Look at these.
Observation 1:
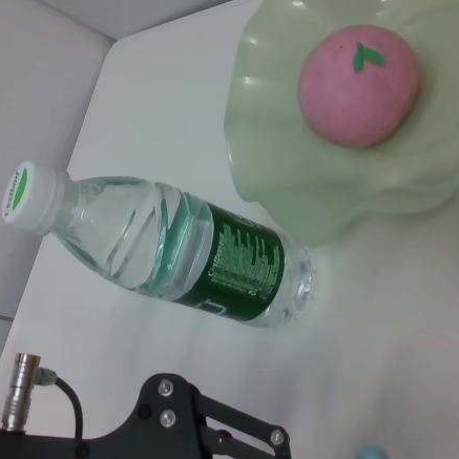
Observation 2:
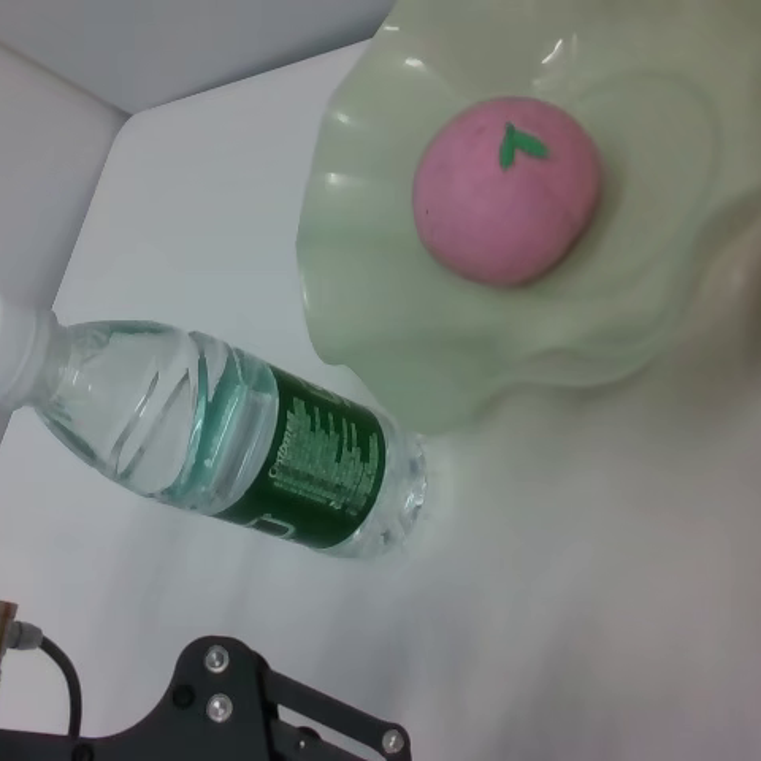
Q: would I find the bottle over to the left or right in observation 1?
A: left
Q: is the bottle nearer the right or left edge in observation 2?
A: left
